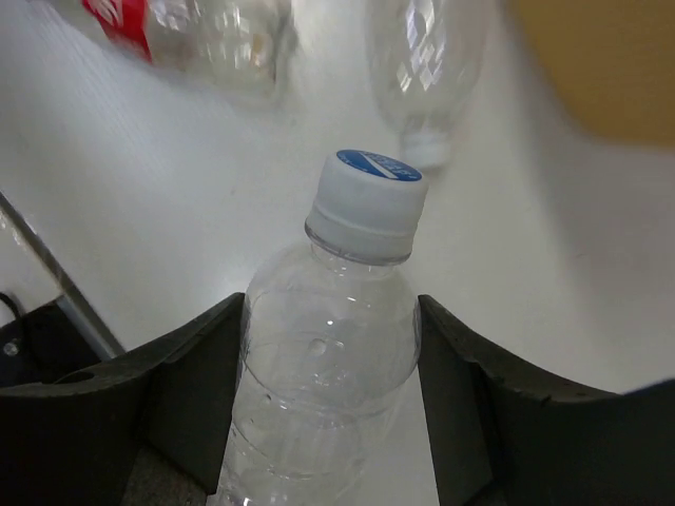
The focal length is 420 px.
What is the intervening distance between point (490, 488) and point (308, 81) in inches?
9.84

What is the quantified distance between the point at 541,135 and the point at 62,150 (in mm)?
322

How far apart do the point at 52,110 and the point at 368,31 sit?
208mm

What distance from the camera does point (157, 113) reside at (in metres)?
0.266

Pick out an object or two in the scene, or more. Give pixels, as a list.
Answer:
- clear capped bottle [327,401]

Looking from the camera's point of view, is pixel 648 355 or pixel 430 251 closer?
pixel 430 251

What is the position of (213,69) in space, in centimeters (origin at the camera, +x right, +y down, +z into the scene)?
(-7.4, -10.0, 22.8)

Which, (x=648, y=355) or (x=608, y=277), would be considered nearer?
(x=608, y=277)

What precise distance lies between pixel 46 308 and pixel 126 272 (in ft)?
0.205

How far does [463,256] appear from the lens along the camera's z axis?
306 mm

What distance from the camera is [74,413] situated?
2.17 inches

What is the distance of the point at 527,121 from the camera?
0.281 metres

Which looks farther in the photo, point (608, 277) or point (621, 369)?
point (621, 369)

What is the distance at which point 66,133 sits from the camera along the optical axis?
266 millimetres

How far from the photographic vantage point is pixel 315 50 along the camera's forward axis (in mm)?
260

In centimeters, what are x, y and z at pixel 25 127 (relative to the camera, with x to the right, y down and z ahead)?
(-20.7, -7.9, 26.4)

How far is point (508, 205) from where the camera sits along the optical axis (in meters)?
0.297

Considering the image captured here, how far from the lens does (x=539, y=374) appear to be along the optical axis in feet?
0.258
